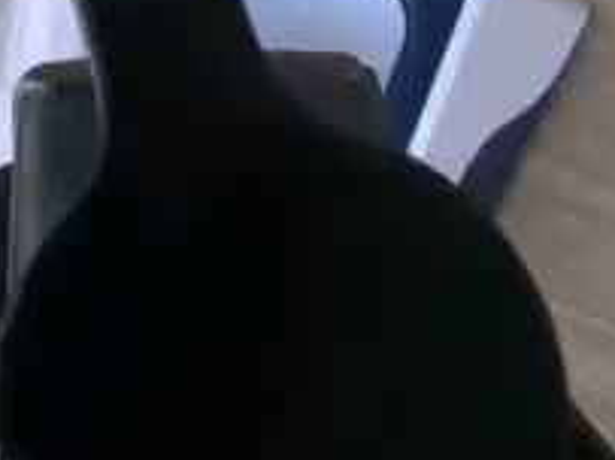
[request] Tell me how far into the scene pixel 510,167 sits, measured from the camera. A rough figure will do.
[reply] Approx. 0.28 m
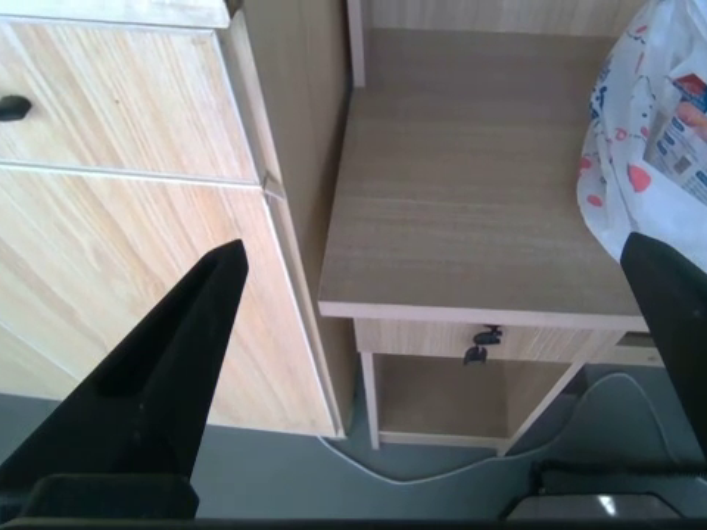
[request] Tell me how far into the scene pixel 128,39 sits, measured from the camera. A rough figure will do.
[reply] Approx. 0.31 m
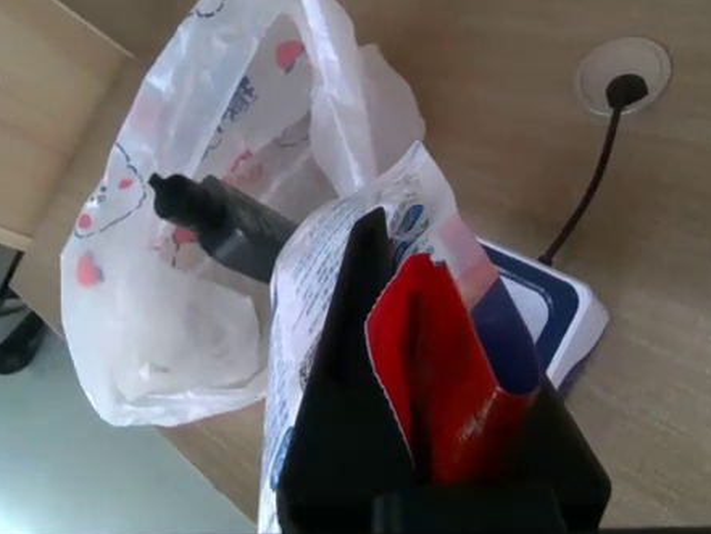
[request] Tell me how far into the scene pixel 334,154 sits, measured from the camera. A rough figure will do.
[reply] Approx. 0.39 m
